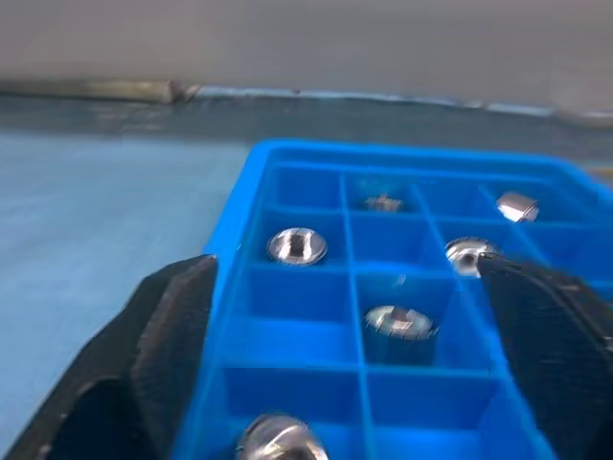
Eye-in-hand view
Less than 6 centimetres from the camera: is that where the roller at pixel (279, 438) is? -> no
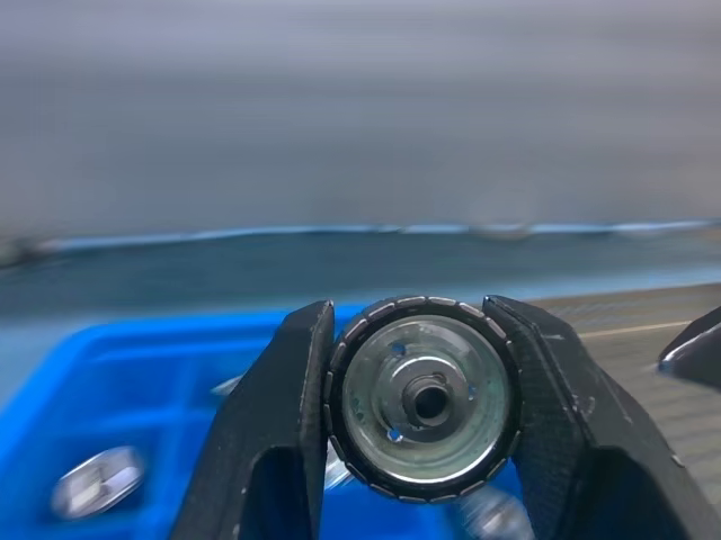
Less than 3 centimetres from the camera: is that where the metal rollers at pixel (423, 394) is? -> no
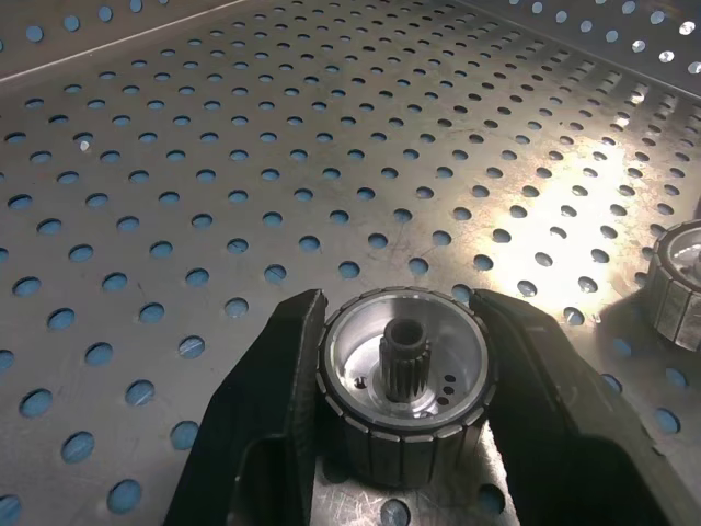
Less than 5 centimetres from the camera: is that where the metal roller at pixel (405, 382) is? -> no
